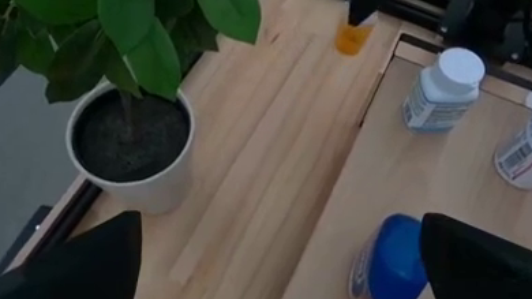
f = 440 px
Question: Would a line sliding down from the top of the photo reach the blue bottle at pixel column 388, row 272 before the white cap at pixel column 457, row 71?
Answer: No

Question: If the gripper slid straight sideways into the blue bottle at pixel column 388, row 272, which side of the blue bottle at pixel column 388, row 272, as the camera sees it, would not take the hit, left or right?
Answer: Right

